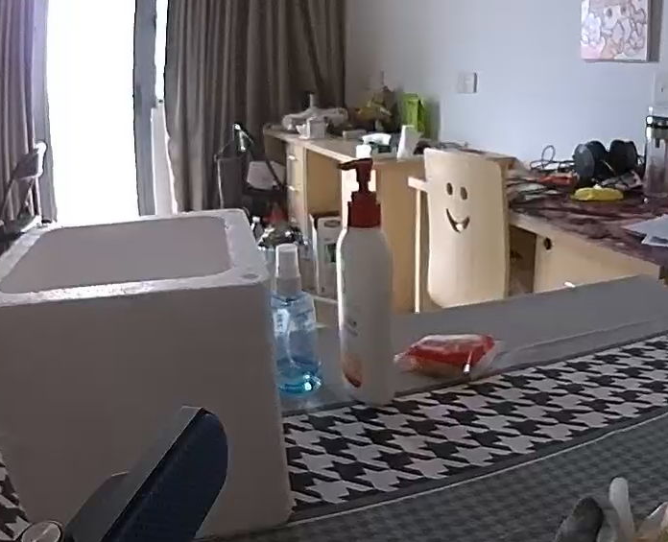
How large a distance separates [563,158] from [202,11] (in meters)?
2.629

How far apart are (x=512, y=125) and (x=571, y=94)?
355mm

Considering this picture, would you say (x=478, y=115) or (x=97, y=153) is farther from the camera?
(x=97, y=153)

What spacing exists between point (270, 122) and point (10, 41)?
183.1 cm

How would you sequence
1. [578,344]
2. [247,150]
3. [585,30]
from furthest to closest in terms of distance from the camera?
1. [247,150]
2. [585,30]
3. [578,344]

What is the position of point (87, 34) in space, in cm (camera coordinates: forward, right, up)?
(342.1, -168.5, 147.7)

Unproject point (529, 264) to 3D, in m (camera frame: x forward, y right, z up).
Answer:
(1.197, 0.409, 0.012)

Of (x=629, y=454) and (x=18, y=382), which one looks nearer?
(x=18, y=382)

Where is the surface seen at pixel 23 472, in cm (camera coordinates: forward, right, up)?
(29.1, -18.3, -11.3)

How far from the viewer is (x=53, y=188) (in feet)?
11.834

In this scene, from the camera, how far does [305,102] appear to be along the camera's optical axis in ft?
12.505

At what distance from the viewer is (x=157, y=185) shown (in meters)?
3.827

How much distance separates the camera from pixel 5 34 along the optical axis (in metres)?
3.037

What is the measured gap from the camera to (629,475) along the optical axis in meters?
0.355

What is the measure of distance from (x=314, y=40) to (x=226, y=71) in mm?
618

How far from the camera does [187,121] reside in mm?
3618

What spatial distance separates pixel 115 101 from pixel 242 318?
3.776m

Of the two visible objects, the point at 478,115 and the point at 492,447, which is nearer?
the point at 492,447

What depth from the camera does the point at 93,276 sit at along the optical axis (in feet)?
1.372

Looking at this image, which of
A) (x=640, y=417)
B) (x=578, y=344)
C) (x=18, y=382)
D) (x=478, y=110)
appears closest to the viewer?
(x=18, y=382)

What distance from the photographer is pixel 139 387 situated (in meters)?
0.293

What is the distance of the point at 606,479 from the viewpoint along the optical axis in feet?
1.166
